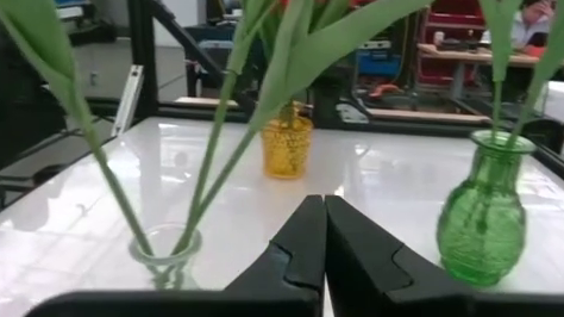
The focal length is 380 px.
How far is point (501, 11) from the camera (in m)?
0.331
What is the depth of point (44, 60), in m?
0.135
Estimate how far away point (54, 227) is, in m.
0.401
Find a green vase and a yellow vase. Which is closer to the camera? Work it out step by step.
Green vase: pixel (481, 222), depth ≈ 33.4 cm
Yellow vase: pixel (284, 138), depth ≈ 51.9 cm
Comparison: 33.4 < 51.9
Closer: green vase
